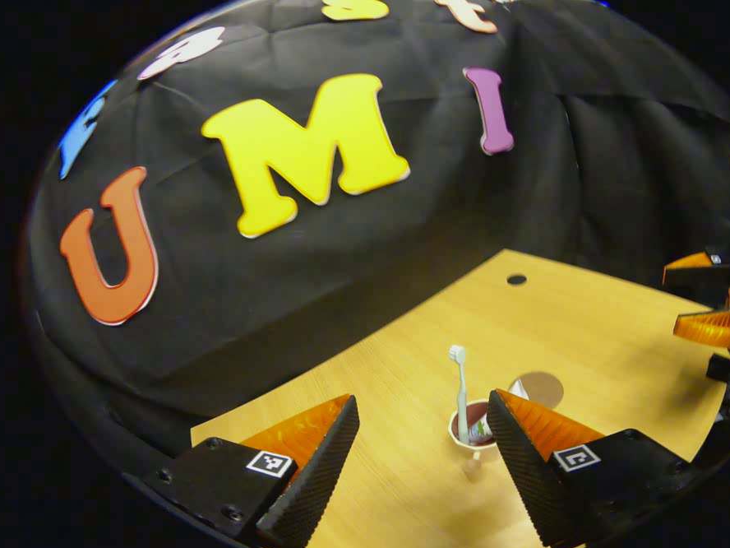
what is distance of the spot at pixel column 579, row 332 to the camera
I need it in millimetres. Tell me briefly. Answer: The estimated depth of the spot at pixel column 579, row 332 from the camera is 375mm.
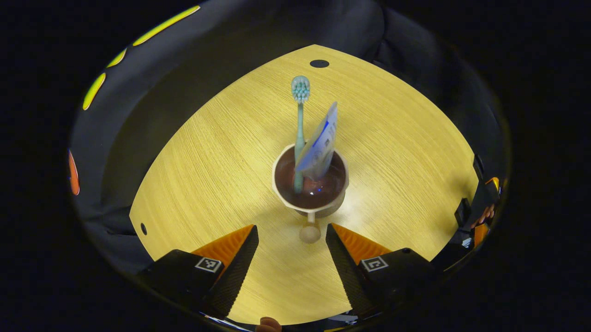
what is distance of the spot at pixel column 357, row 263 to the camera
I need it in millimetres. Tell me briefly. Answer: The estimated depth of the spot at pixel column 357, row 263 from the camera is 70mm.
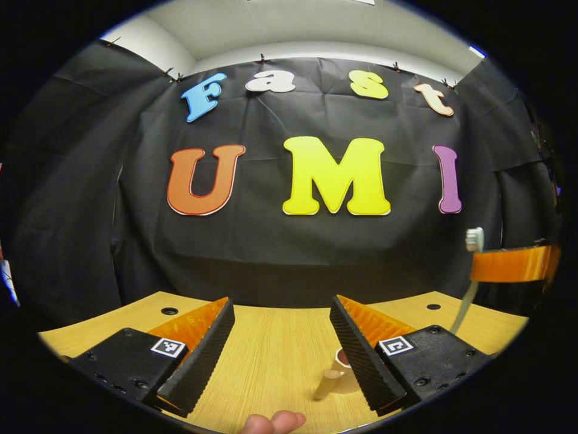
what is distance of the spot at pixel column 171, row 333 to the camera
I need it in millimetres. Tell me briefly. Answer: The estimated depth of the spot at pixel column 171, row 333 from the camera is 71mm.
